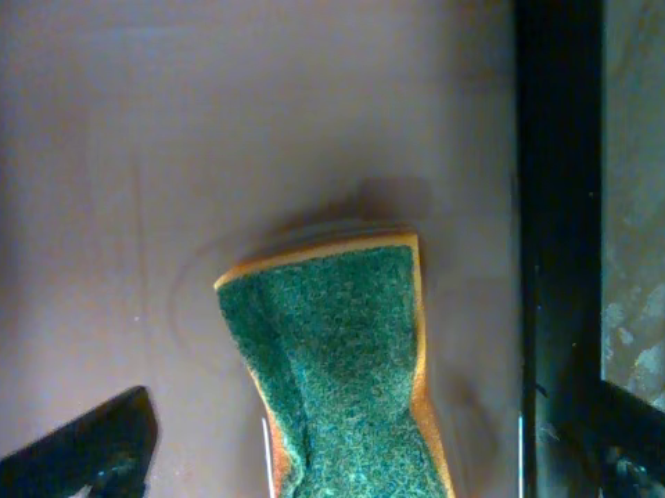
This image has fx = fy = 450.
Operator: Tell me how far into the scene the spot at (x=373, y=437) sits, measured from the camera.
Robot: Approx. 11.7 centimetres.
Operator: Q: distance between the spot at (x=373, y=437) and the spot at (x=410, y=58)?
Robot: Approx. 10.8 centimetres.
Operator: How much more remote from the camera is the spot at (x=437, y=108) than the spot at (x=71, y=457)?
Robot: Approx. 5.9 centimetres.
